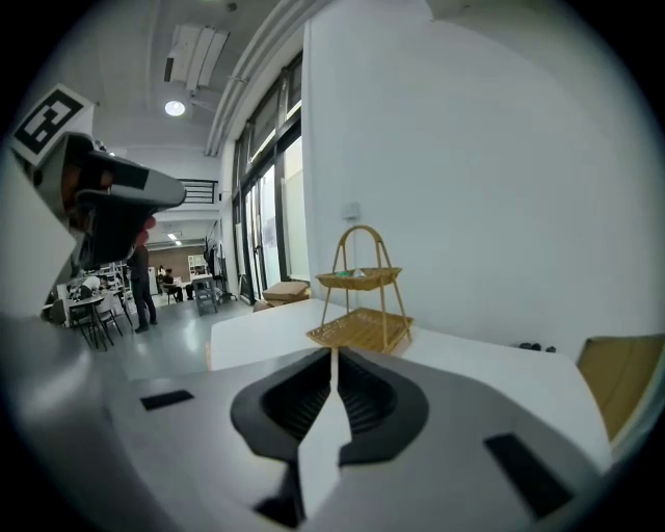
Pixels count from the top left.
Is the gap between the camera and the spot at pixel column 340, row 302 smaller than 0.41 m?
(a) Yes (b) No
b

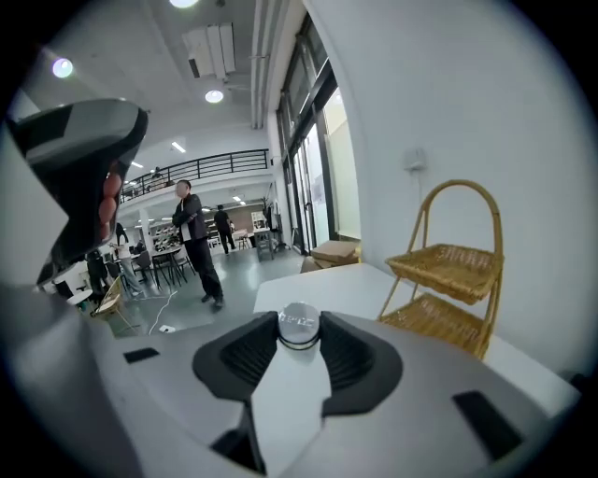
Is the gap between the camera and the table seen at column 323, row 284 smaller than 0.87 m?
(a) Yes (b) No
a

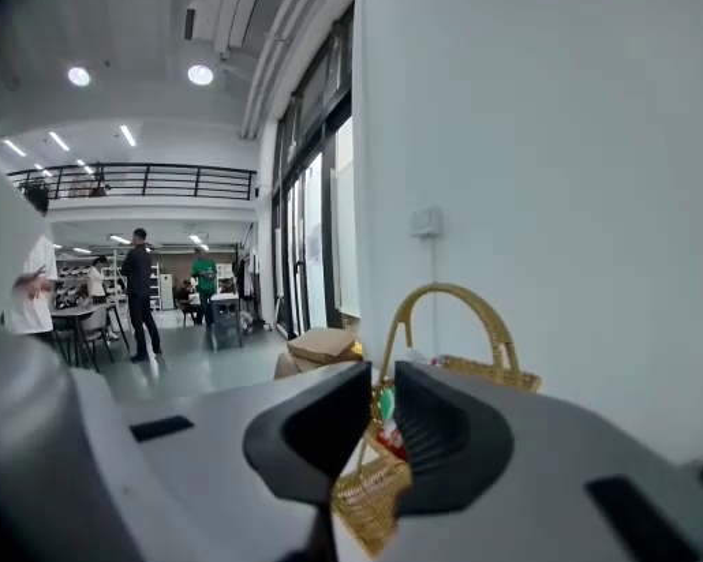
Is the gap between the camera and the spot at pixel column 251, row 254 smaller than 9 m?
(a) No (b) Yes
b

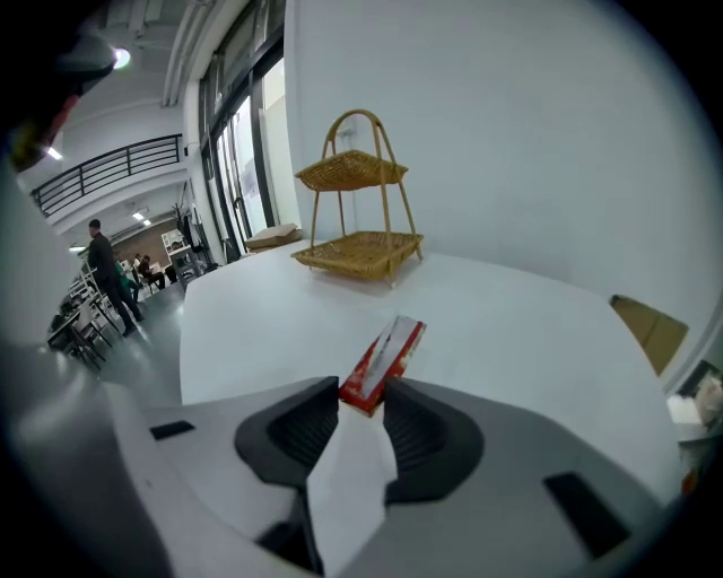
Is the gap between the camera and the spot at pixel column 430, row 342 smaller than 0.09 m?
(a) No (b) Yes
a

